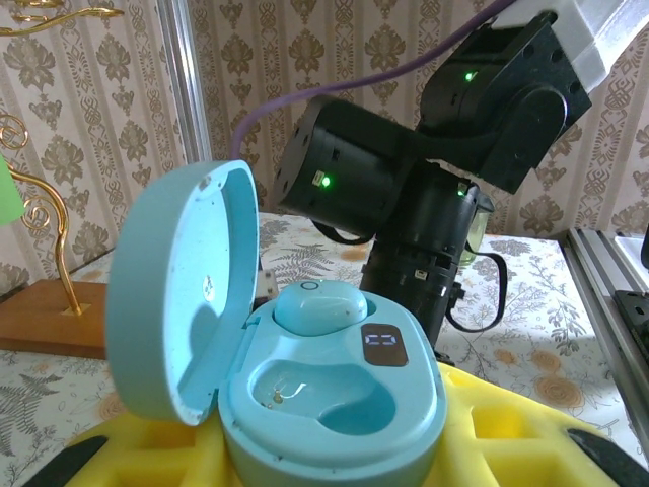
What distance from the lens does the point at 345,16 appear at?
0.653 meters

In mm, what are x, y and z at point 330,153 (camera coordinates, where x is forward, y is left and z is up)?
(206, -1, 47)

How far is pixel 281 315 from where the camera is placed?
0.086 m

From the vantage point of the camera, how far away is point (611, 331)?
1.418 ft

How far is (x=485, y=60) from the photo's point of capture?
219 millimetres

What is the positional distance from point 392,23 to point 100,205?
0.566m

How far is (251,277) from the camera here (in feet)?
0.326

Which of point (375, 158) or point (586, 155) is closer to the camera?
point (375, 158)

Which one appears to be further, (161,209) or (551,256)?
(551,256)

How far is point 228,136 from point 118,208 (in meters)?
0.264

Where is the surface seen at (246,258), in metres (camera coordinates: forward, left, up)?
(0.098, 0.020, -0.003)

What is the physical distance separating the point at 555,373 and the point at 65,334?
515 mm

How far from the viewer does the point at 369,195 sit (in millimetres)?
217

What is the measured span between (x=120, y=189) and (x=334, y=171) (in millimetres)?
609

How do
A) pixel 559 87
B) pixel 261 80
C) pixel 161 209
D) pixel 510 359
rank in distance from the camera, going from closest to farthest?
pixel 161 209 → pixel 559 87 → pixel 510 359 → pixel 261 80

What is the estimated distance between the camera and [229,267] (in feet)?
0.319

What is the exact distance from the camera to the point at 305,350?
7.7 centimetres

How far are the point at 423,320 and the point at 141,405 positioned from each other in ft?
0.648

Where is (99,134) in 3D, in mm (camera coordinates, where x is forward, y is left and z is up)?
(639, 372, 179)

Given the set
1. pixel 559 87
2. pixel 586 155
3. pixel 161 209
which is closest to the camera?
pixel 161 209

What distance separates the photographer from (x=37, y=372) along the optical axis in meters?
0.405

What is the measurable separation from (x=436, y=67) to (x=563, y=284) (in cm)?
38.5

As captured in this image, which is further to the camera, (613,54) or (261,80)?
(261,80)
